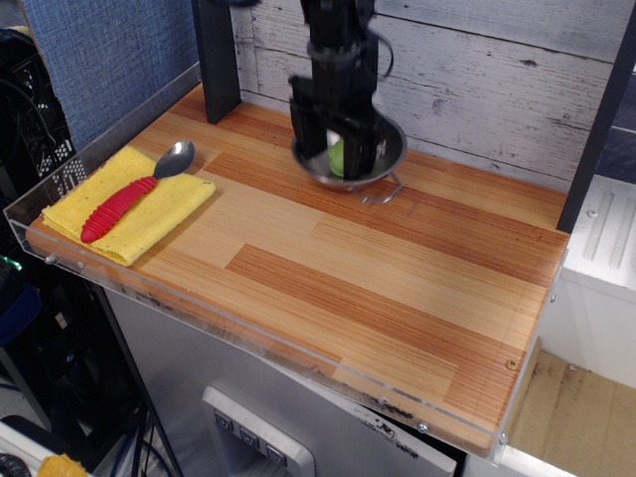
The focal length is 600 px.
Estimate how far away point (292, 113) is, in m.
0.503
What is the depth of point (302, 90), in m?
0.486
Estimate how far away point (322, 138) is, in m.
0.530
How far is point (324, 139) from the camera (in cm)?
53.3
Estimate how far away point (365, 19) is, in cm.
42.7
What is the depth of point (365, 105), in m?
0.465
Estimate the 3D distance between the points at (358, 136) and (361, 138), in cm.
0.3
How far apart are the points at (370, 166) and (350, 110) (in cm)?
5.7
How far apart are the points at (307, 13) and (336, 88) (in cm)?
5.7
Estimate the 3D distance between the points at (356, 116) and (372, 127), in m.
0.016
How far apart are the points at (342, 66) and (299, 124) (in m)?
0.077
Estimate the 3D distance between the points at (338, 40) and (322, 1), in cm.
2.8
